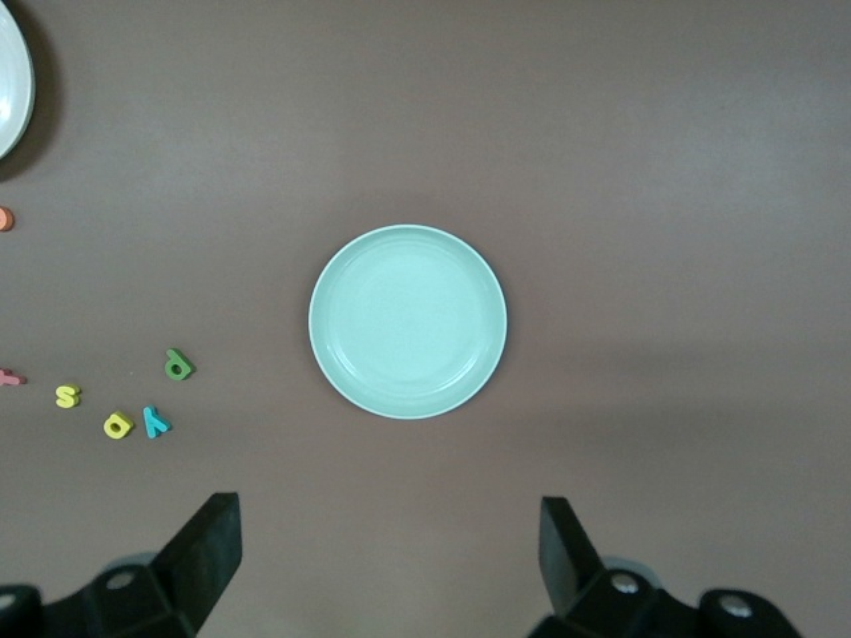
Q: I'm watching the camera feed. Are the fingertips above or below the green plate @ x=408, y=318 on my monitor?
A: Below.
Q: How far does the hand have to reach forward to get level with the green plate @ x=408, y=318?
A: Roughly 14.7 inches.
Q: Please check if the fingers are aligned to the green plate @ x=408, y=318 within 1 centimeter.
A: no
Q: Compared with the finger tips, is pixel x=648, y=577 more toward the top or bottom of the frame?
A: Bottom.
